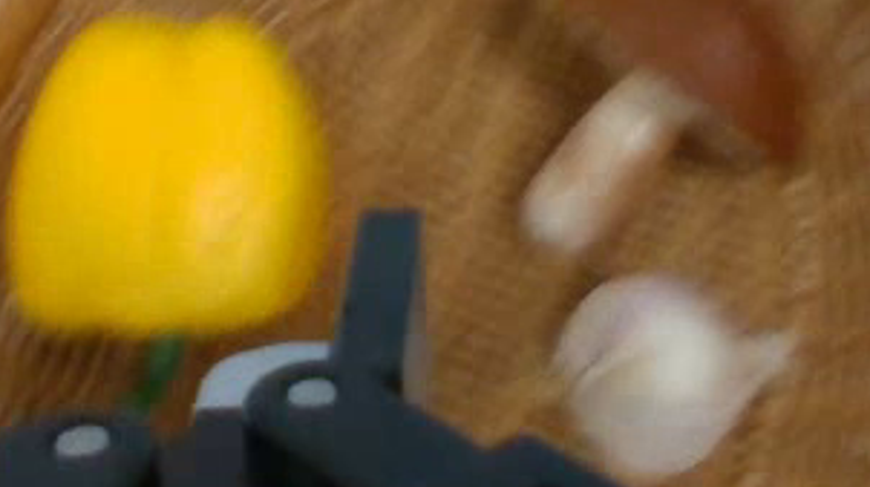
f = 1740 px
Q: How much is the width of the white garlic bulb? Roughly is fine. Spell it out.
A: five centimetres
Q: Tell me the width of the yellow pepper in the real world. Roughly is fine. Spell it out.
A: eight centimetres
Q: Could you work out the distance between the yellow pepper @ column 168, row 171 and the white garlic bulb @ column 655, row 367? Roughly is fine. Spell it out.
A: twelve centimetres
